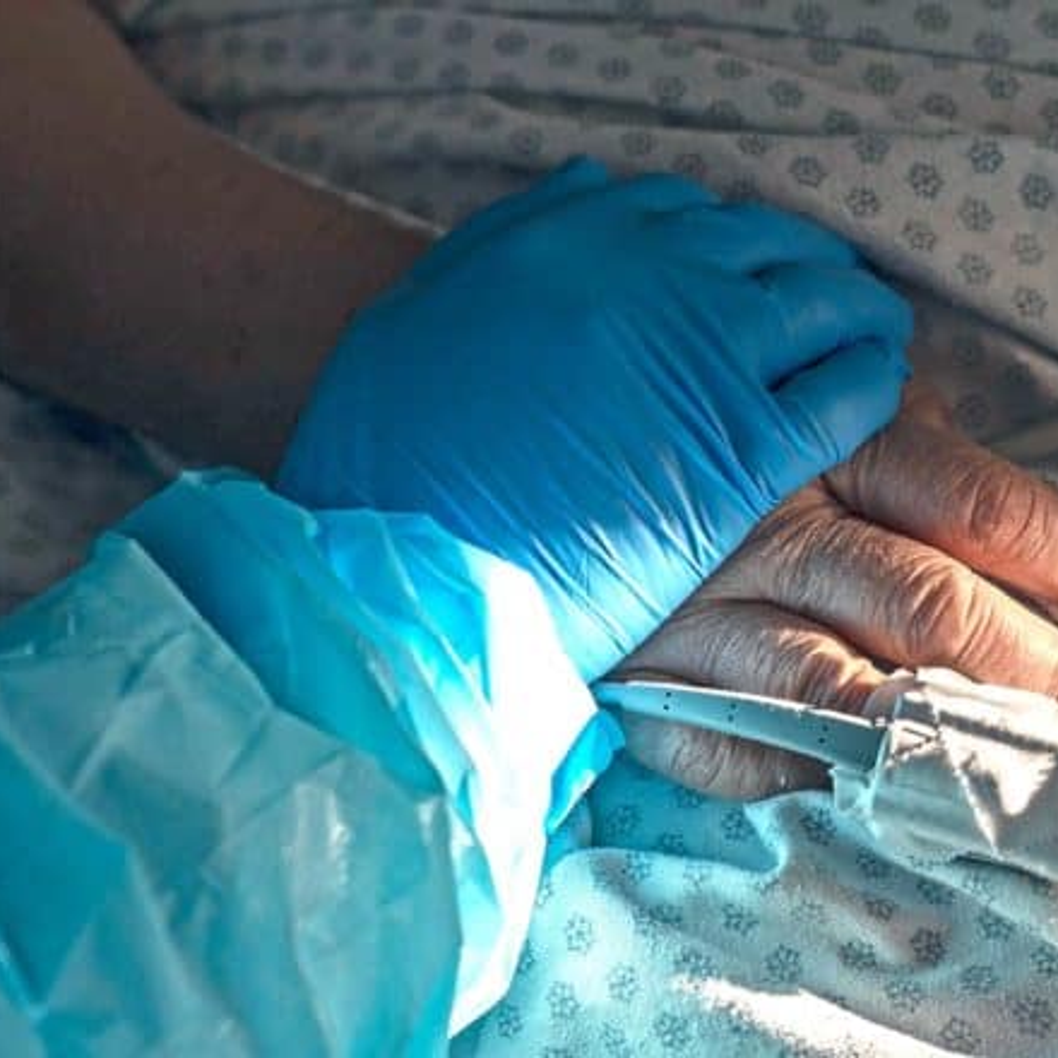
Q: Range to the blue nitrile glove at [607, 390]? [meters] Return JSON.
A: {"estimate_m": 0.535}
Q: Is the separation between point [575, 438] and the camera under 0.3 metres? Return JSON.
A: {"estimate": false}
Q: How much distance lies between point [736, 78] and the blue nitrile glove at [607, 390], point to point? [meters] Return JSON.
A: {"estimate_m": 0.100}
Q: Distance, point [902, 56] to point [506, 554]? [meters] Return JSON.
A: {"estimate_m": 0.155}
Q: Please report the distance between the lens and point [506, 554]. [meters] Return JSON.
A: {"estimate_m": 0.531}
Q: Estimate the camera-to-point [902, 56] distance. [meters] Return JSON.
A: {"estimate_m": 0.609}
